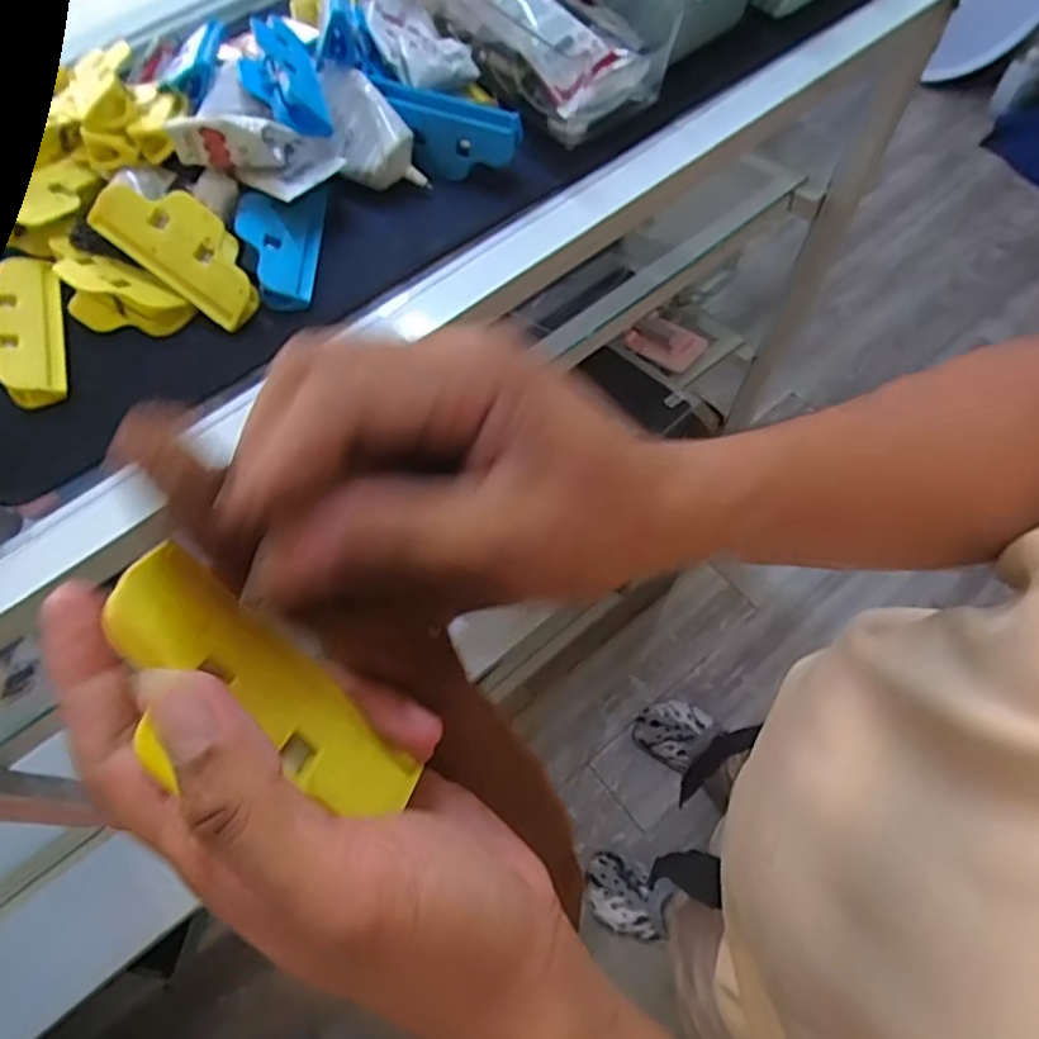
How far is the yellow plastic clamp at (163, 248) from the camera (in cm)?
40.0
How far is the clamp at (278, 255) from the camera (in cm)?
41.0
